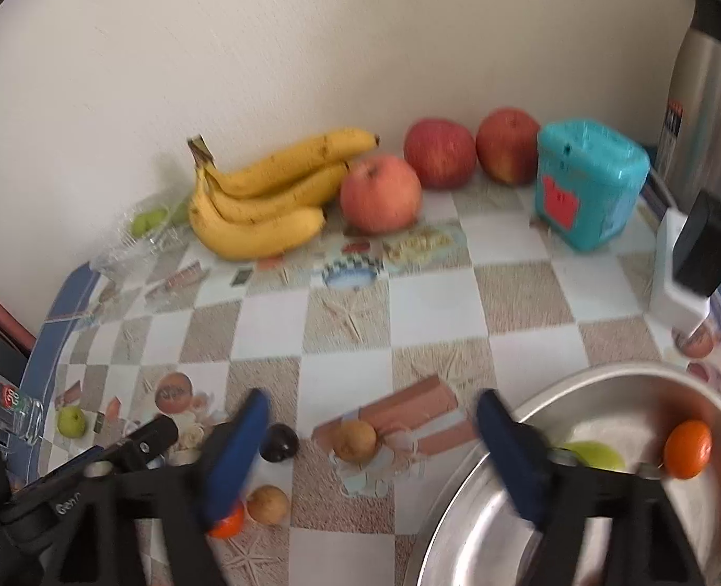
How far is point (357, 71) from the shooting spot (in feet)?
0.96

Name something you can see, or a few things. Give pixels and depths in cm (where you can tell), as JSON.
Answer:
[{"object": "steel bowl", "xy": [606, 383], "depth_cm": 13.3}, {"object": "tangerine", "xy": [686, 448]}, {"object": "teal box", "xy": [588, 182], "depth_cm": 17.1}, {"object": "charger", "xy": [695, 262]}, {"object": "green fruit", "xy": [593, 454], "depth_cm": 11.1}, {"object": "plum", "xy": [278, 443], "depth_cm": 17.6}]

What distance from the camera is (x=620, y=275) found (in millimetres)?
197

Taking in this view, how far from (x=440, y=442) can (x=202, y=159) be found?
360mm

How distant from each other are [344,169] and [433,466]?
0.897 feet

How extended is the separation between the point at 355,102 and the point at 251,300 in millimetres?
248

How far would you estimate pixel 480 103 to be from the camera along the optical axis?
0.31m

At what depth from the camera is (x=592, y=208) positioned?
184mm

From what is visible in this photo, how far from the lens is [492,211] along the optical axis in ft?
0.89

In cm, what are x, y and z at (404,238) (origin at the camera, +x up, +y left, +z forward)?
(4.7, -3.8, 27.6)

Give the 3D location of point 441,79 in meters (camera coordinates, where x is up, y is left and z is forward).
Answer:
(0.241, -0.088, 0.293)

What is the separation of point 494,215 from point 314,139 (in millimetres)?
190

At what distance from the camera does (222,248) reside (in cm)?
30.8

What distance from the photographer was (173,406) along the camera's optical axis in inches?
9.25

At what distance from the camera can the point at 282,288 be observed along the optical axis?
0.907 feet

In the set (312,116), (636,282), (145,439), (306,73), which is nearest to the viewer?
(145,439)

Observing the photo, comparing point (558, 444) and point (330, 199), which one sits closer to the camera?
point (558, 444)

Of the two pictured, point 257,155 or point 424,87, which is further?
point 257,155
